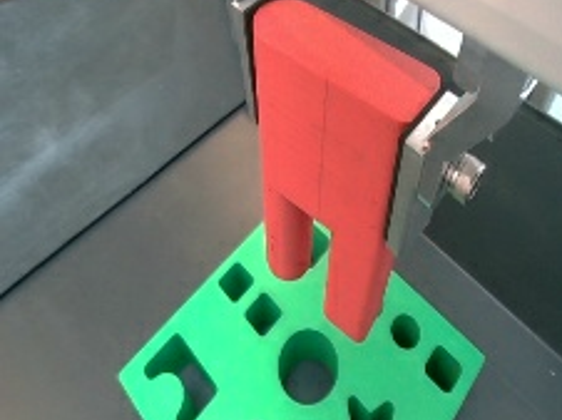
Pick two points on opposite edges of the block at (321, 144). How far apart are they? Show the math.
Actual size ≈ 10.0 cm
Opposite edges: (285, 278), (353, 29)
Apparent size = √((353 − 285)² + (278 − 29)²) = 258 px
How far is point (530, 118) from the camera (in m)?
0.327
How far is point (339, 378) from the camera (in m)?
0.338
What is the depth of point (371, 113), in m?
0.108
